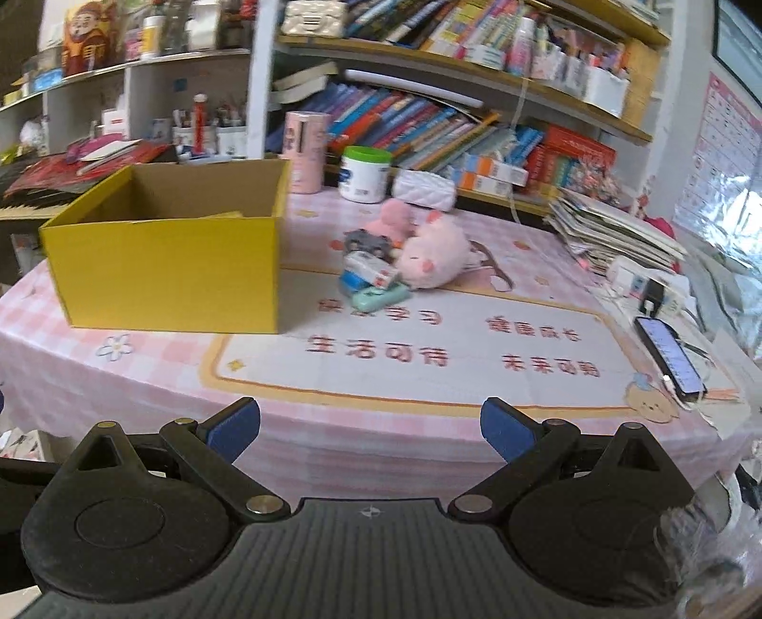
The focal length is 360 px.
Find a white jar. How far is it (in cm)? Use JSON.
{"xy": [364, 174], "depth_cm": 63.0}
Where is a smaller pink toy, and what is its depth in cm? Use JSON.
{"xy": [395, 217], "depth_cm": 44.8}
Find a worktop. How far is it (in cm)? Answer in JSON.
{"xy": [157, 376], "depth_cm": 26.4}
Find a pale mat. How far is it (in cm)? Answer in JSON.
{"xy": [428, 362], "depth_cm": 33.5}
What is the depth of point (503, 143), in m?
0.732
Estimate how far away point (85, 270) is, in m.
0.249
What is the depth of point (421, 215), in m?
0.657
